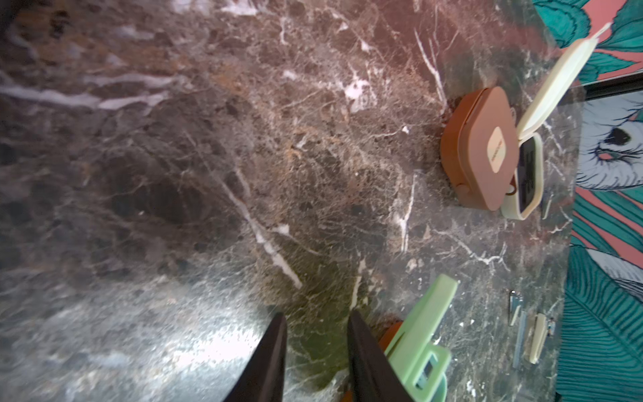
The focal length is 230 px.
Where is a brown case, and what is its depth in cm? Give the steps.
Position in the image: (479, 144)
Edge pixels: (474, 92), (484, 209)
Size in pixels = √((484 - 474)² + (209 - 92)²) = 117 px
Real size ≈ 11.9 cm
Distance from the camera = focal length × real size / size in pixels = 230 × 11.9 / 117 = 23.4 cm
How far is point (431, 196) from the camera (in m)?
0.23
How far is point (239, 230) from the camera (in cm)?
13.4
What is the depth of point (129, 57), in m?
0.10
